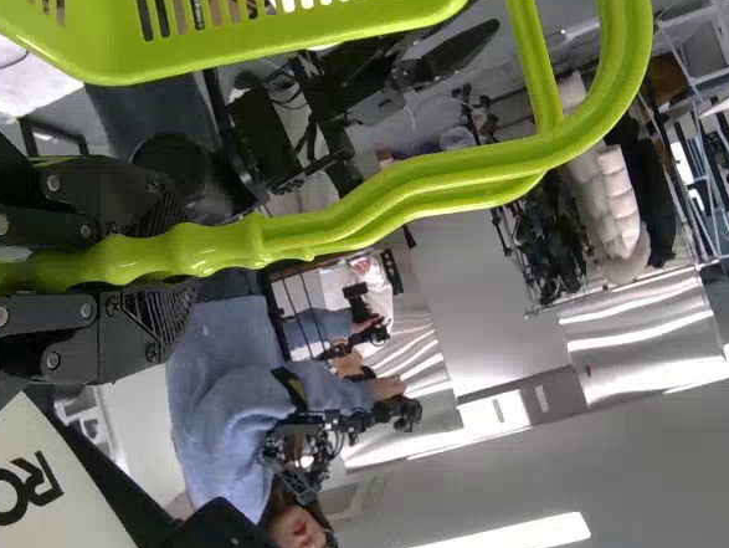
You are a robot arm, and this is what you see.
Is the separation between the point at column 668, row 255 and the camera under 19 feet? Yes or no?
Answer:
Yes
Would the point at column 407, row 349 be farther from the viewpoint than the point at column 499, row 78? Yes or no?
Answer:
Yes
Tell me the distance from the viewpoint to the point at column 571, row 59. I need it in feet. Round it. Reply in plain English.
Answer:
Looks like 10 feet.
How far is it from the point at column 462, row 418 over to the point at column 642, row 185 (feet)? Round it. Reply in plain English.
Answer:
7 feet or so.
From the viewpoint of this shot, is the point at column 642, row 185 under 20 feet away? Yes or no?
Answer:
Yes
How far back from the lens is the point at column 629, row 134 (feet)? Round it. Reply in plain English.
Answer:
Its depth is about 10 feet.
